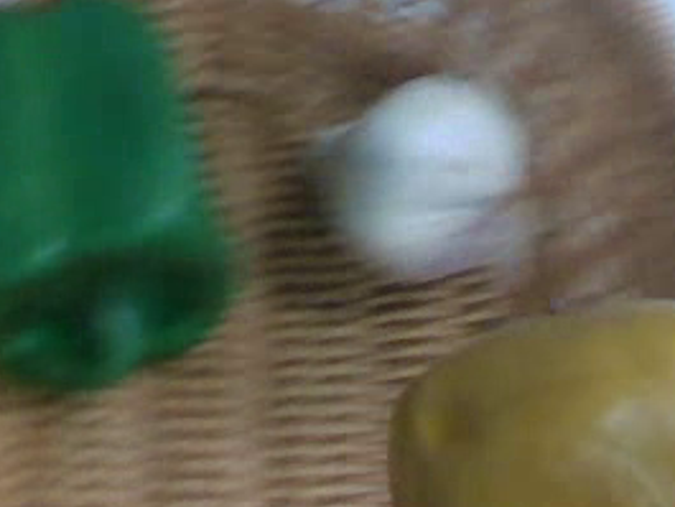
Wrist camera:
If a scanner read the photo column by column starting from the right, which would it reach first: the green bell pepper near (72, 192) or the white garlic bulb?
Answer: the white garlic bulb
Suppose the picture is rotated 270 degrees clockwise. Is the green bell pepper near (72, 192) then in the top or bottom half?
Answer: bottom
